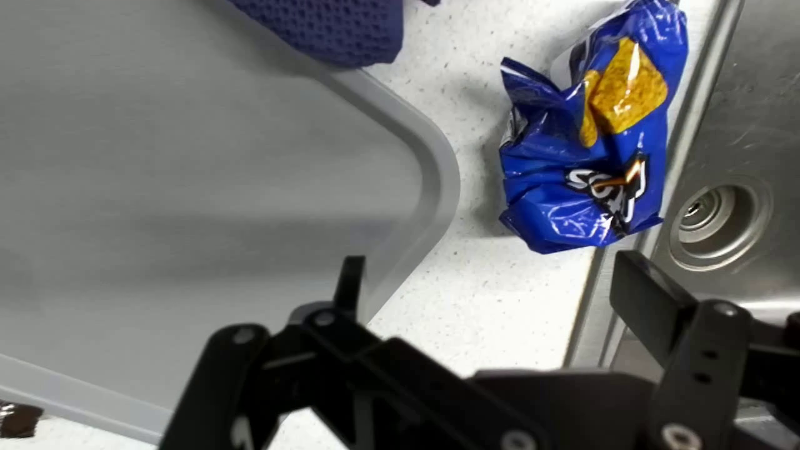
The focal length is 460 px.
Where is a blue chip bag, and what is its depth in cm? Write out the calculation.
Location: (586, 150)
Edges: (594, 26), (594, 246)
Span in pixels = 246 - 26 = 220 px
Actual span ~ 11.2 cm
Depth = focal length * actual span / span in pixels = 460 * 11.2 / 220 = 23.4 cm
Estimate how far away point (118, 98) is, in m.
0.235
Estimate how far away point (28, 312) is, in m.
0.286
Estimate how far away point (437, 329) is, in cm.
34.0
